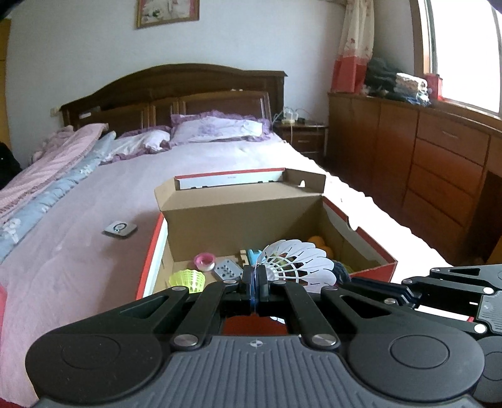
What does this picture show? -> A black gripper reaches toward an open cardboard box of small items on a bed, in a bedroom with wooden furniture.
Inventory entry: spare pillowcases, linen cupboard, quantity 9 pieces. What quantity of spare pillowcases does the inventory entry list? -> The entry lists 9 pieces.
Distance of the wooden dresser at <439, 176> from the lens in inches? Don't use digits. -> Forty inches
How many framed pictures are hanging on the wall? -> There is one framed picture on the wall.
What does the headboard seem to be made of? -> It seems to be made of dark wood.
